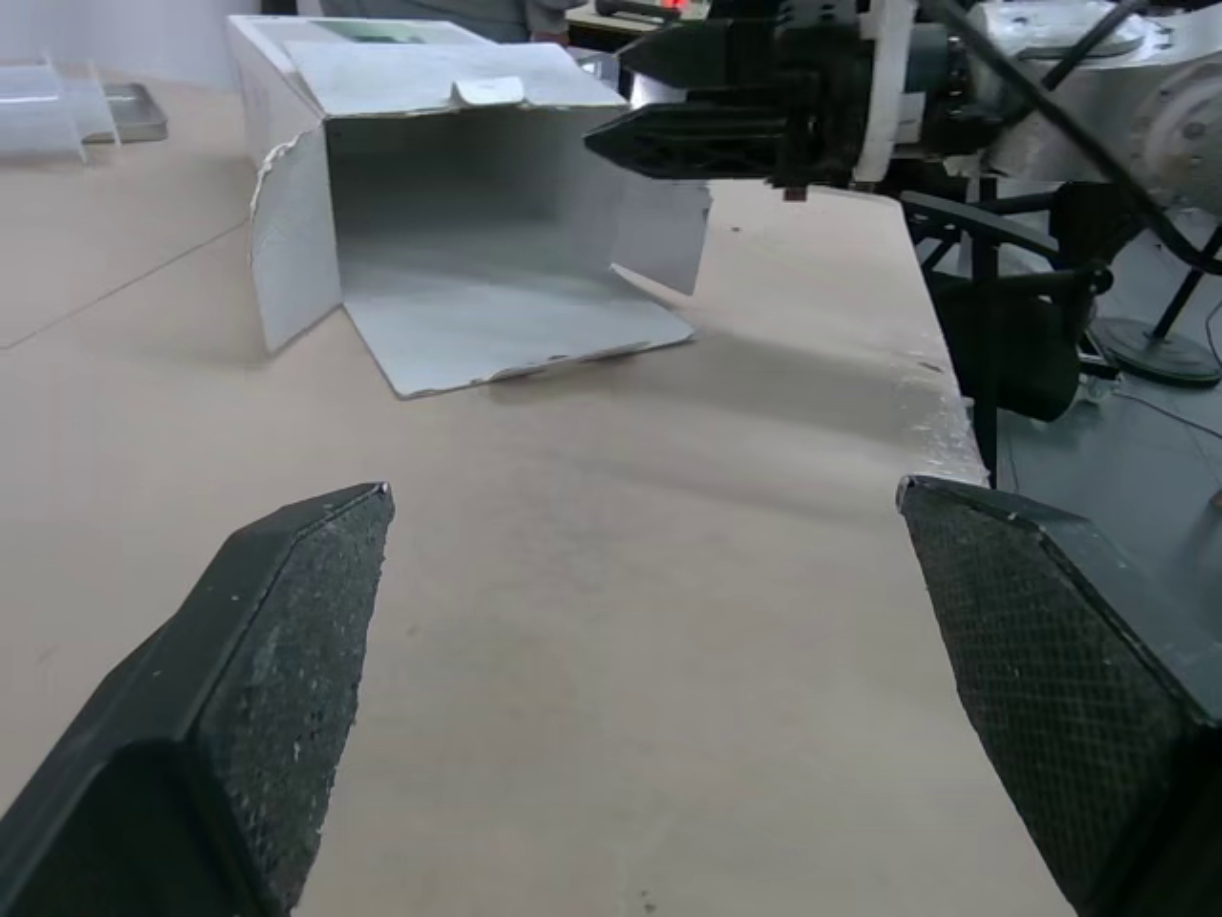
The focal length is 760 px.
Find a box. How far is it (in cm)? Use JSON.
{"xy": [499, 268], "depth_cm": 40.2}
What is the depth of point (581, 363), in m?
0.33
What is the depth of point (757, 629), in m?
0.22
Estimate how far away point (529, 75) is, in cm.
36.0
